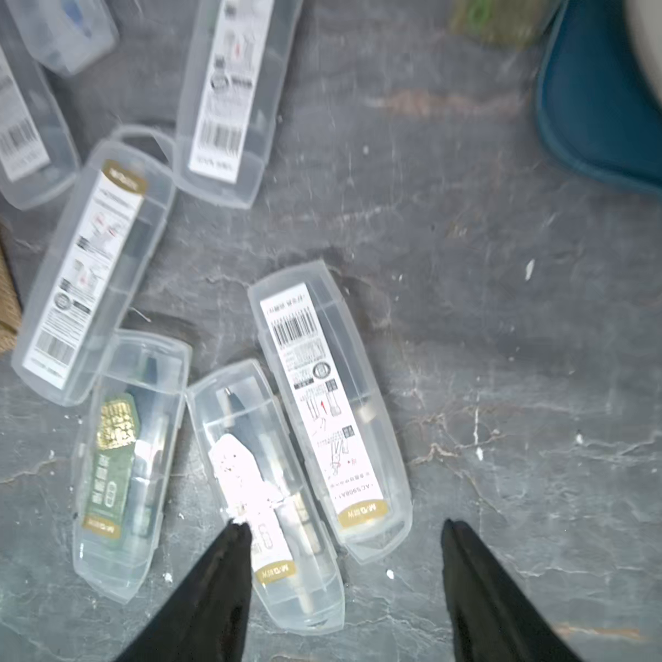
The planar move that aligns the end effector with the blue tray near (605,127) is 117 mm right and 89 mm up.
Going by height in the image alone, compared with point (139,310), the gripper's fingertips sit lower.
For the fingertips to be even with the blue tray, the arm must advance 129 mm.
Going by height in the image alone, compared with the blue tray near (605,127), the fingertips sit lower.
